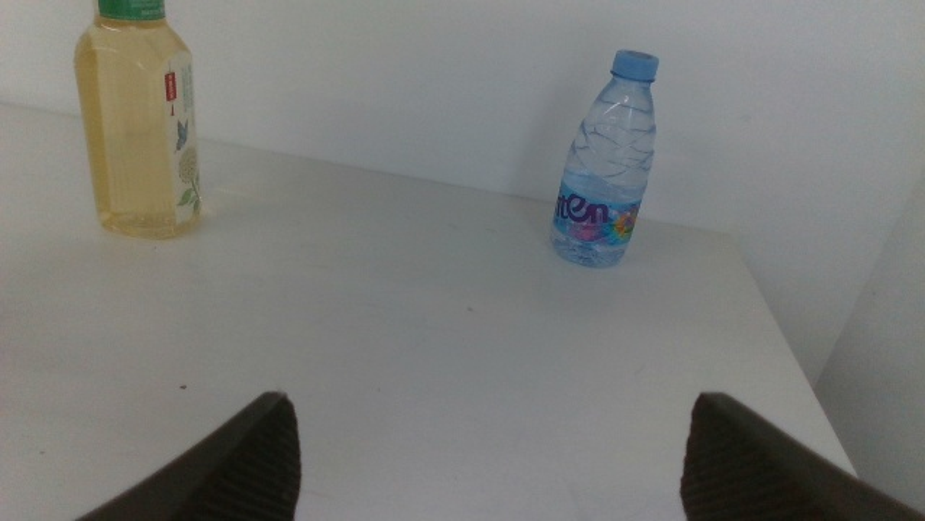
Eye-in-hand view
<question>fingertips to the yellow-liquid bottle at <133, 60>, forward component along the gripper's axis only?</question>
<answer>~13.1 inches</answer>
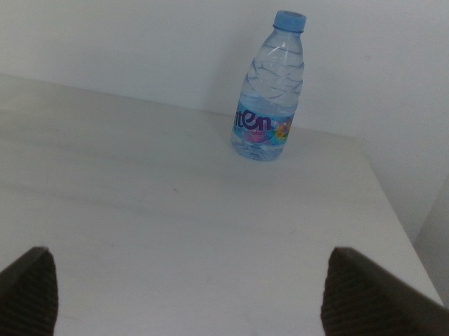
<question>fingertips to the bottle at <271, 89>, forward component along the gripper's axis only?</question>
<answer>~15.5 inches</answer>
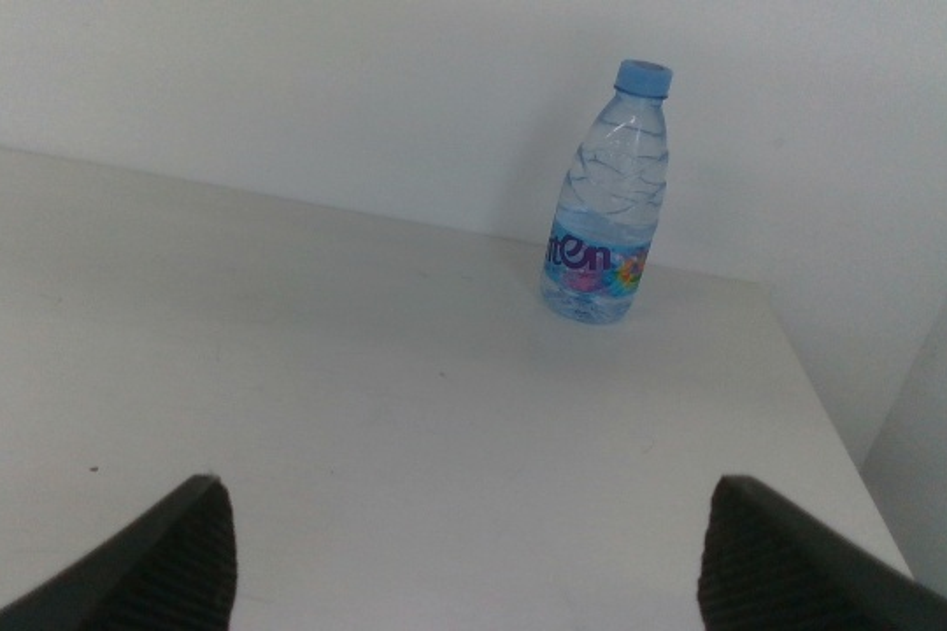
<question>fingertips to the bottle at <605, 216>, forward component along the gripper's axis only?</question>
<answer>~15.5 inches</answer>
